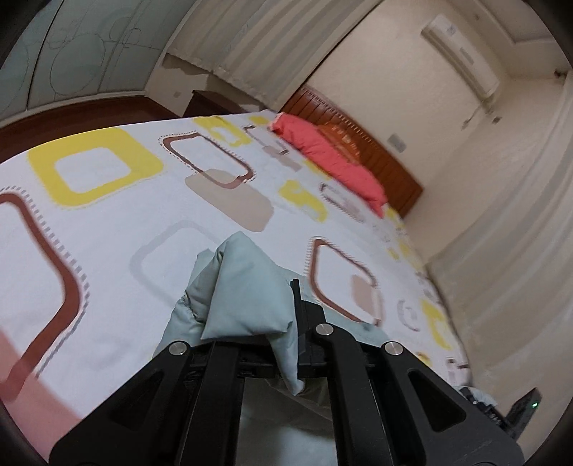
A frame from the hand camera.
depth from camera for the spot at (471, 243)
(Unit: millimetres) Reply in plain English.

The z-distance from the camera to the spot at (471, 243) is 861 mm.

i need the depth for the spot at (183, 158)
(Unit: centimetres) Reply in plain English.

Looking through the camera, the spot at (183, 158) is about 45.7 cm away.

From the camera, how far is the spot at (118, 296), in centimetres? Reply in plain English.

The spot at (118, 296) is at a depth of 18.4 cm.

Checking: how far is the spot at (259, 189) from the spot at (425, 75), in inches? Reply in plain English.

The distance separating the spot at (259, 189) and the spot at (425, 75) is roughly 71.4 in.

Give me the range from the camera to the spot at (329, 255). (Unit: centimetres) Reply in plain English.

The range from the camera to the spot at (329, 255) is 55.5 cm.

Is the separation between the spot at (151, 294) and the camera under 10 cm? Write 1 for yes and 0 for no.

0

